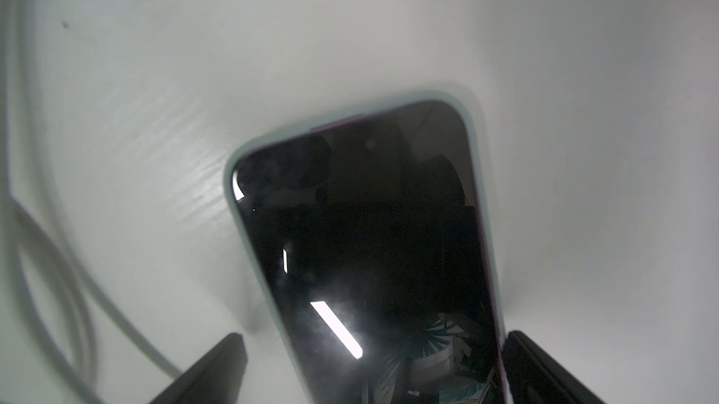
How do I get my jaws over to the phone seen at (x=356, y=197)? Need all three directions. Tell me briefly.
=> The fingertips need to go 0.01m left, 0.05m up and 0.01m forward.
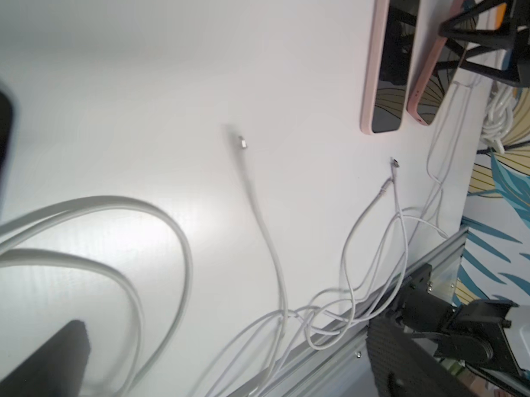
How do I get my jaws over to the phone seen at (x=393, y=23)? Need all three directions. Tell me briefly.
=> The fingertips need to go 0.17m right, 0.07m up and 0.27m forward.
